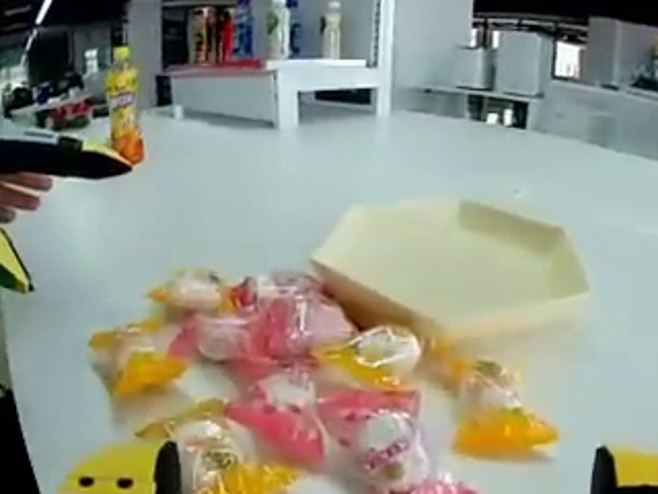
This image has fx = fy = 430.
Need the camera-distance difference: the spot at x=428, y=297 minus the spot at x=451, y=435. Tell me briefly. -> 0.108 m farther.
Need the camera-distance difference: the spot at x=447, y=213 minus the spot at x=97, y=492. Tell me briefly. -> 0.338 m farther.
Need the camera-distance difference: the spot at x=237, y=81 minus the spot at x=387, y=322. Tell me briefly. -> 0.832 m farther.
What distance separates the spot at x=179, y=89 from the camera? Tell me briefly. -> 1.376 m or so.
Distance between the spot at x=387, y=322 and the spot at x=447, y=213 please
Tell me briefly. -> About 0.192 m apart.
